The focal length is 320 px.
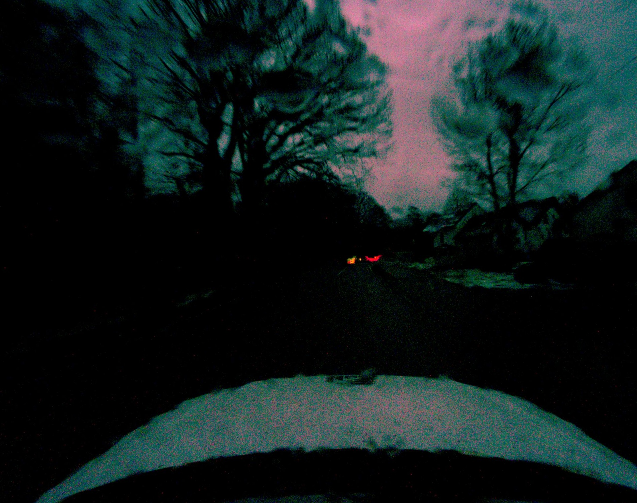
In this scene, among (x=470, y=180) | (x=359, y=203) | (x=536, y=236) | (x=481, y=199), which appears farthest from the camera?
(x=536, y=236)

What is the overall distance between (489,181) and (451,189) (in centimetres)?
287

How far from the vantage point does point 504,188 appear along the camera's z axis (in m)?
26.4

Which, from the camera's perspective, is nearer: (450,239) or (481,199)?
(481,199)

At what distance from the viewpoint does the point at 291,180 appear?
45.4ft

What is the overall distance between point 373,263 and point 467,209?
26.0 m

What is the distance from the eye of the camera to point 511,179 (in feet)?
73.7

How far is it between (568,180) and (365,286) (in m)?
18.1

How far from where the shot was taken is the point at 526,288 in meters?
13.3

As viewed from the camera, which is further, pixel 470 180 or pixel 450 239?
pixel 450 239

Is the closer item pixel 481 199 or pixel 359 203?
pixel 359 203

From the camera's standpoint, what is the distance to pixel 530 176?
2065cm

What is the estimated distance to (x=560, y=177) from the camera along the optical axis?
21.6 m

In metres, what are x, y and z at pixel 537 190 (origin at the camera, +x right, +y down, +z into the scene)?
(16.72, -4.52, 22.83)

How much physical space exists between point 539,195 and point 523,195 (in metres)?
1.49

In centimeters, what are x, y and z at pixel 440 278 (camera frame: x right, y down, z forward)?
(732, 158, 1819)

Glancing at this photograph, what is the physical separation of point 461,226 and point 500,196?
35515mm

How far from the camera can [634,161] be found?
2760 cm

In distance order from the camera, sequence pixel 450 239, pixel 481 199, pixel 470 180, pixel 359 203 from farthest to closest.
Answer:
1. pixel 450 239
2. pixel 470 180
3. pixel 481 199
4. pixel 359 203

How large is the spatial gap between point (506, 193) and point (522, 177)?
176 inches

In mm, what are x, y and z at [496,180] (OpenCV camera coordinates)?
(15448, -6026, 26185)

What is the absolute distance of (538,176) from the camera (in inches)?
852

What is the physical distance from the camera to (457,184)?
23.8 meters
